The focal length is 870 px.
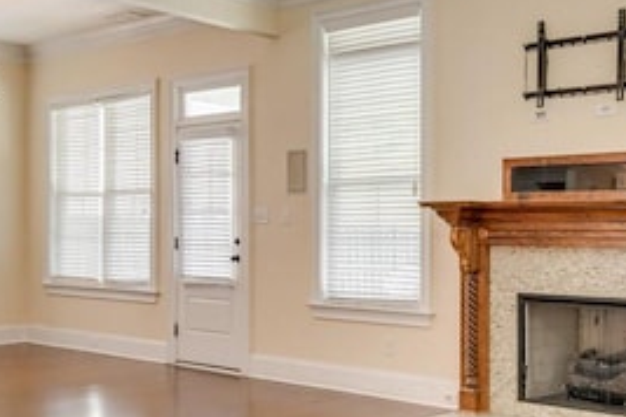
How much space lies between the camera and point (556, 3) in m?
5.28

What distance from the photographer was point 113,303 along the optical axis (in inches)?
332

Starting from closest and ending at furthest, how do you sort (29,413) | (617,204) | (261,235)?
1. (617,204)
2. (29,413)
3. (261,235)

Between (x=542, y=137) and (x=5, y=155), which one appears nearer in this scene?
(x=542, y=137)

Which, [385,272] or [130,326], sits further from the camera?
[130,326]

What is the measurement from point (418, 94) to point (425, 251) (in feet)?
3.59

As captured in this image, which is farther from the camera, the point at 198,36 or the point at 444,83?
the point at 198,36

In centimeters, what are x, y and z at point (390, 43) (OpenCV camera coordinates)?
(56, -118, 619)

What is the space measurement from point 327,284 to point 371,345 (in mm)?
625

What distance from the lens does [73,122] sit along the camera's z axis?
8962mm

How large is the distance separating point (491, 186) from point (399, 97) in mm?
1005

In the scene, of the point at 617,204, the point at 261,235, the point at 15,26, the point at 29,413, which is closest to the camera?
the point at 617,204

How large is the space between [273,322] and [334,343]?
666 millimetres

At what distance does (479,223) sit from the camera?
214 inches

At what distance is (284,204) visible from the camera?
6.92 meters

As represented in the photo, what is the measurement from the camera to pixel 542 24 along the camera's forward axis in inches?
210

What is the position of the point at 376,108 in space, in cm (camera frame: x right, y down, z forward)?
(47, -72, 628)

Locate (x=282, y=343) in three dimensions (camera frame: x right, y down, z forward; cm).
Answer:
(-23, 107, 691)

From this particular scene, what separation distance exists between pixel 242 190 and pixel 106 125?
203 centimetres

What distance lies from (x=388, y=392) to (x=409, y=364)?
0.27 meters

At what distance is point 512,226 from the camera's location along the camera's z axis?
5308 mm

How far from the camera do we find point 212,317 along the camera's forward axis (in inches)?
294

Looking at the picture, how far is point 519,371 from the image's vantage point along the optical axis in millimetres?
5315
